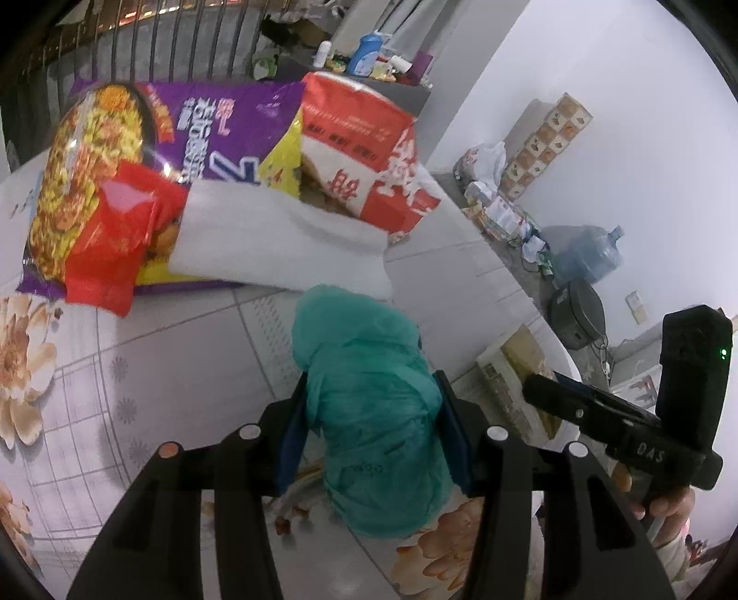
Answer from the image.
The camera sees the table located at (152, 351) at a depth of 12.3 centimeters.
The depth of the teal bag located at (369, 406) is 8.9 centimeters.
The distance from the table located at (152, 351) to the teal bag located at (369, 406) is 12.5 centimeters.
